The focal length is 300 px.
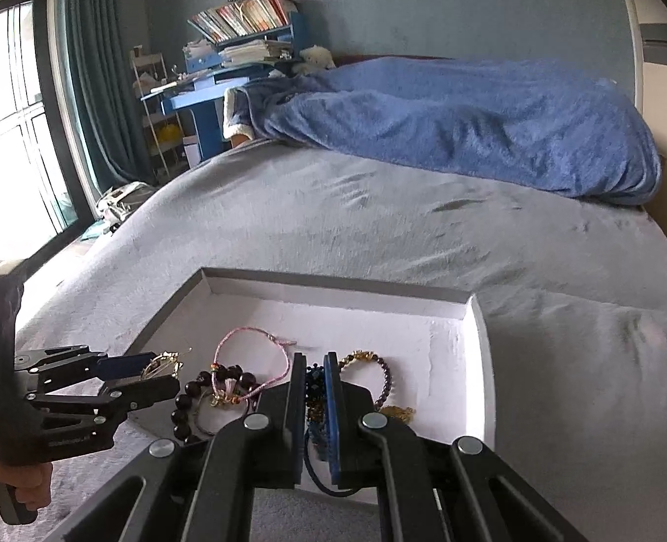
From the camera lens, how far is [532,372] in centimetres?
22.3

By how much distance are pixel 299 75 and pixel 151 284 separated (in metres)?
1.116

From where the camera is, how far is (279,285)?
31.1 centimetres

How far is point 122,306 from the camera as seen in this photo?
0.333 m

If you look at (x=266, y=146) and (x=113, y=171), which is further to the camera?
(x=113, y=171)

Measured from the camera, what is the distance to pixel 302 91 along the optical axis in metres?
0.996

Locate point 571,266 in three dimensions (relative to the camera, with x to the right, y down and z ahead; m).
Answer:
(0.356, -0.014, 0.350)

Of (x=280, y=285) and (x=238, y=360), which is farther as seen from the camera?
(x=280, y=285)

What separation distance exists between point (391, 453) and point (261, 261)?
358mm

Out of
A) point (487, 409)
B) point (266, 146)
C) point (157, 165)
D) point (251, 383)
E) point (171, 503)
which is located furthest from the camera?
point (157, 165)

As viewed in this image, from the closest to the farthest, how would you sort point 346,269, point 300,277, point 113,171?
point 300,277 < point 346,269 < point 113,171

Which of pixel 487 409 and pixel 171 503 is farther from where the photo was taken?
pixel 487 409

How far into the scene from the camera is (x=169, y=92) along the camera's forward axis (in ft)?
4.151

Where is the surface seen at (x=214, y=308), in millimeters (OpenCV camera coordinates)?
(-132, 41, 318)

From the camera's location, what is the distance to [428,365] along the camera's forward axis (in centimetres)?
24.1

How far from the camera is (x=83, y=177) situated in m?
1.428

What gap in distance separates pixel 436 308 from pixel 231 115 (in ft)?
3.063

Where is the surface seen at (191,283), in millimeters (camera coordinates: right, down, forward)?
(-157, 12, 311)

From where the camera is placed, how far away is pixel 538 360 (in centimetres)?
23.3

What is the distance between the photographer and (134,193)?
1.388 meters

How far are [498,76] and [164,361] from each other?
1.121 metres

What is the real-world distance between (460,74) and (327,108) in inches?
18.50

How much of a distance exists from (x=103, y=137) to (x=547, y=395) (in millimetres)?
2179
